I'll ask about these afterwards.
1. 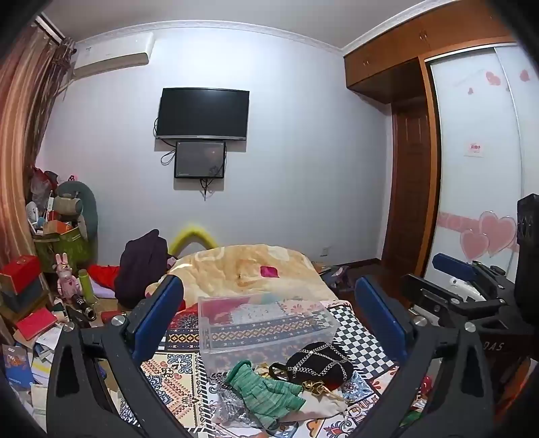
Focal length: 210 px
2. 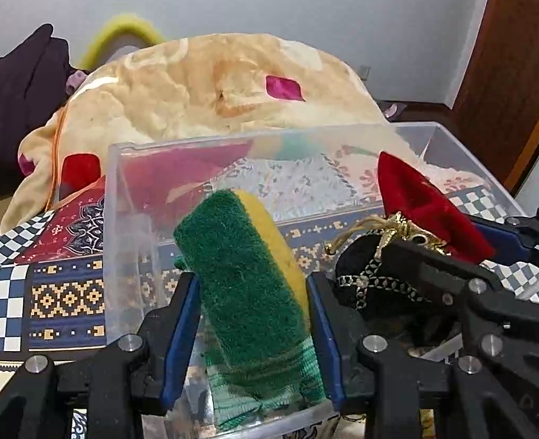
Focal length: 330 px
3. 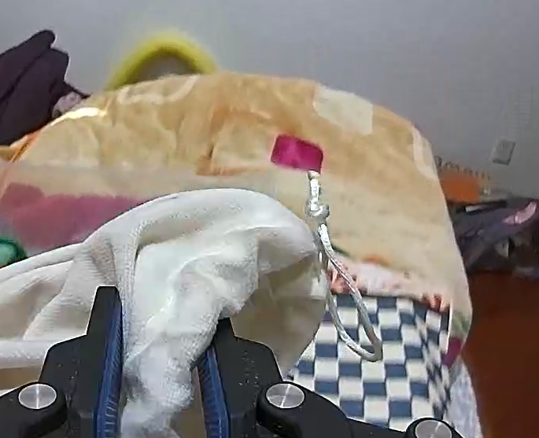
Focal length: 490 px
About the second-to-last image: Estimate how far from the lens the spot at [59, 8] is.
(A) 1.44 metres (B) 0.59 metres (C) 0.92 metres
C
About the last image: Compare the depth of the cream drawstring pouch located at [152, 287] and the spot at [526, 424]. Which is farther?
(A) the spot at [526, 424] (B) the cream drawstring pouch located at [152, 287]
A
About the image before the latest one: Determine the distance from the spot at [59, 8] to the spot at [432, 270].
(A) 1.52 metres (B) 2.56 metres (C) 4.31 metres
A
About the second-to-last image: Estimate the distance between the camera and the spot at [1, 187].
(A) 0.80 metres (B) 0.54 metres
B
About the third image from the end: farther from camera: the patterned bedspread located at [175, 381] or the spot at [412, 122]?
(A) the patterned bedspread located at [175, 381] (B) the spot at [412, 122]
B
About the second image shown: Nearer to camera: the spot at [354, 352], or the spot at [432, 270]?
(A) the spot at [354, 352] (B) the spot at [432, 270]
A
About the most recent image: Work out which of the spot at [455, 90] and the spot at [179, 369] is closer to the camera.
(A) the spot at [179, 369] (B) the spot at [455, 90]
A
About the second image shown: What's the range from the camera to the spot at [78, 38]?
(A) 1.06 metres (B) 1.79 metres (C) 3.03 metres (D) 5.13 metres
A
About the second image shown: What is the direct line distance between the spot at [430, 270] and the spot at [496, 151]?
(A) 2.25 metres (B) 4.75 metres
A
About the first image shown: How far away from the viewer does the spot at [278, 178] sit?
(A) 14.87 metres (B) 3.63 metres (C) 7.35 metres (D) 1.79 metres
D
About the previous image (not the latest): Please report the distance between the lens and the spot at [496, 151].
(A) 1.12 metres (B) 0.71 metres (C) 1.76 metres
C
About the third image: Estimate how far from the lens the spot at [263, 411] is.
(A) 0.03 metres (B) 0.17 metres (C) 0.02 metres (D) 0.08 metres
D
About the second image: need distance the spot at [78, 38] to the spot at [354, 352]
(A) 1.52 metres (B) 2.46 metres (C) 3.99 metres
A
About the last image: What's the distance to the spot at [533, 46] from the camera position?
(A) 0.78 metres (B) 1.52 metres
B
